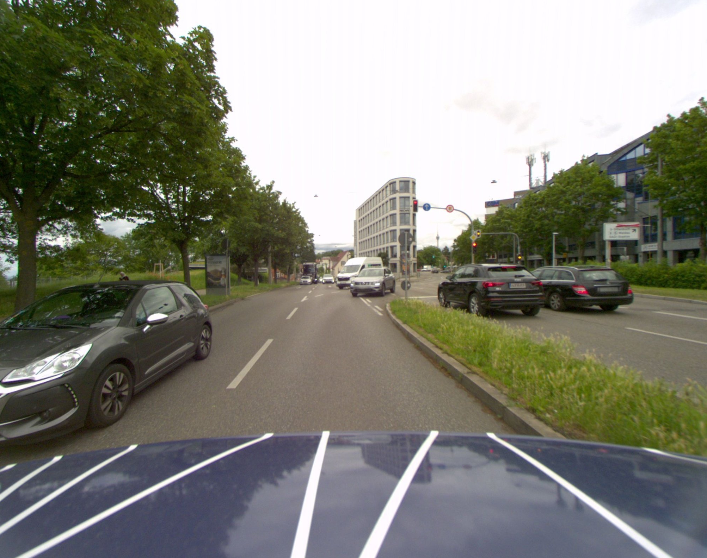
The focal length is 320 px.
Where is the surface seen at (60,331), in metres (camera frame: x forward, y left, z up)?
(3.83, 3.79, -0.68)

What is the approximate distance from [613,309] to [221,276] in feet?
56.3

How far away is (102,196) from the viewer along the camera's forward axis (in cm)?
668

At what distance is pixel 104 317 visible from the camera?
15.9ft

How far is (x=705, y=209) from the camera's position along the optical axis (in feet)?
82.6

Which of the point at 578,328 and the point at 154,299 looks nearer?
the point at 154,299

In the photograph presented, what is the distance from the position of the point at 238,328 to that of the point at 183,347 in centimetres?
440

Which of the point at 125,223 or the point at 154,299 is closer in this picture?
the point at 154,299

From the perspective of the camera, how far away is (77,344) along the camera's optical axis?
3.21 m

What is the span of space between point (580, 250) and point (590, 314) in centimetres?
3761

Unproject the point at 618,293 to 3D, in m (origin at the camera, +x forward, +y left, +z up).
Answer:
(9.96, -7.55, -0.39)

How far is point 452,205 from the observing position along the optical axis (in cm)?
2422

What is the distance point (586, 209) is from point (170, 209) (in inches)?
1709

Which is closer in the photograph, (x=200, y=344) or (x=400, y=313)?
(x=200, y=344)

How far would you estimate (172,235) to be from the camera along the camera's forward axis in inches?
480

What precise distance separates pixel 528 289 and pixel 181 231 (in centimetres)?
1317

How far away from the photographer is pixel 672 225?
33.9m

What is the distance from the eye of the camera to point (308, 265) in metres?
55.2

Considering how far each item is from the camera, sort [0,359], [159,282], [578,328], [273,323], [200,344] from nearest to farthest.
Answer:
[0,359] → [200,344] → [578,328] → [273,323] → [159,282]

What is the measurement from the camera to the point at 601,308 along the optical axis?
988cm

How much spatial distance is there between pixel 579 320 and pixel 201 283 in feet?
93.5

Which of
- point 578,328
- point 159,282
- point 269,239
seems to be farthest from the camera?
point 269,239

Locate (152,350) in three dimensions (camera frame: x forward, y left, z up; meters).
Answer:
(3.91, 2.58, -0.92)
